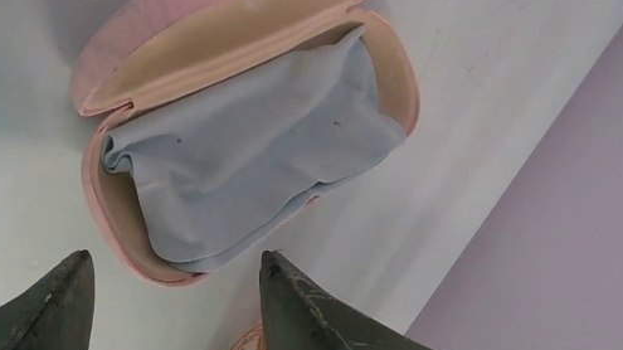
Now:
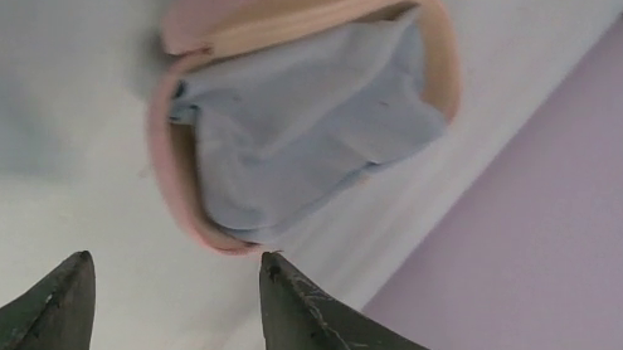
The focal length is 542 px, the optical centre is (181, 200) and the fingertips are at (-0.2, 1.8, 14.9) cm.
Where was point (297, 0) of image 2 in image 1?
[213, 45]
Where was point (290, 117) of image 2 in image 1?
[233, 150]
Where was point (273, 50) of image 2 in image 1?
[207, 92]
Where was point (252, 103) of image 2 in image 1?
[191, 143]
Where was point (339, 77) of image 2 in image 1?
[283, 105]
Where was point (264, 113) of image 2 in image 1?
[205, 150]
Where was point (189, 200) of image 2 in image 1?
[132, 239]
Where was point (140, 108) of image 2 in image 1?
[83, 161]
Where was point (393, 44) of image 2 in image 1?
[340, 65]
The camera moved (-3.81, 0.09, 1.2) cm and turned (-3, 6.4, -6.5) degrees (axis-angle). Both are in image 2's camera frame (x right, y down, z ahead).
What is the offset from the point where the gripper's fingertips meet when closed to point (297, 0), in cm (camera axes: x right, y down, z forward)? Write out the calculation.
Match in image 1: (213, 45)
Lens distortion: small
Without the rotation = (213, 45) rotated by (3, -6.4, 6.5) degrees = (172, 15)
Shift in x = 172 - 297 = -125 px
Pixels from centre = 172 - 181 = -9 px
Depth = (focal length · move right - pixels from centre · move ahead) / shift = (542 · (-3.81) - (-9) · 1.2) / (-125) = (-2065.02 - (-10.8)) / (-125) = -2054.22 / (-125) = 16.4 cm
Right of the camera = (x - centre x) · depth / focal length = (297 - 181) · 16.4 / 542 = 3.5 cm
Down from the camera = (y - centre y) · depth / focal length = (0 - 200) · 16.4 / 542 = -6.1 cm
Offset = (right, down, depth) - fingertips = (3.5, -6.1, 16.4) - (-0.2, 1.8, 14.9) = (3.7, -7.9, 1.5) cm
Would closing now pinch that exact spot? no
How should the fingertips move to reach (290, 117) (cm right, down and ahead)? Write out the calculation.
Match in image 1: (233, 150)
Lens distortion: small
Without the rotation = (233, 150) rotated by (3, -6.4, 6.5) degrees = (179, 124)
Shift in x = 179 - 290 = -111 px
Pixels from centre = 179 - 181 = -2 px
Depth = (focal length · move right - pixels from centre · move ahead) / shift = (542 · (-3.81) - (-2) · 1.2) / (-111) = (-2065.02 - (-2.4)) / (-111) = -2062.62 / (-111) = 18.6 cm
Right of the camera = (x - centre x) · depth / focal length = (290 - 181) · 18.6 / 542 = 3.7 cm
Down from the camera = (y - centre y) · depth / focal length = (117 - 200) · 18.6 / 542 = -2.8 cm
Offset = (right, down, depth) - fingertips = (3.7, -2.8, 18.6) - (-0.2, 1.8, 14.9) = (3.9, -4.6, 3.7) cm
Would closing now pinch that exact spot? no
